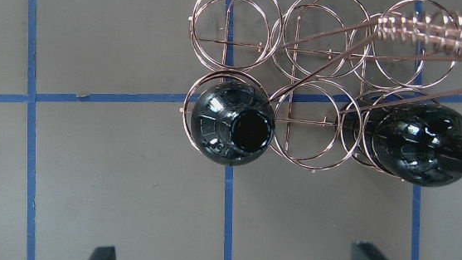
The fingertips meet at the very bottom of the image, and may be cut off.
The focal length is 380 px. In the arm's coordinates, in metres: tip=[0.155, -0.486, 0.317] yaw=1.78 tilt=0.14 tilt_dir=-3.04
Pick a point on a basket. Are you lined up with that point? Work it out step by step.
Basket: pixel (324, 78)
Spot straight below the gripper: (210, 168)
Error right in the image ~ 0.136 m
Error up in the image ~ 0.106 m
Image right, in the arm's axes = (cos(yaw), sin(yaw)) = (cos(1.78), sin(1.78)) = (-0.208, 0.978)
Image up, in the arm's axes = (-sin(yaw), cos(yaw)) = (-0.978, -0.208)
Move = error right * image right + error up * image up = 0.136 * (-0.208, 0.978) + 0.106 * (-0.978, -0.208) = (-0.132, 0.111) m
New position = tip + move = (0.155, -0.486) + (-0.132, 0.111) = (0.023, -0.375) m
Distance to move = sqrt((-0.132)**2 + 0.111**2) = 0.172 m
Lined up (within 0.02 m)? 0.172 >= 0.02, so no
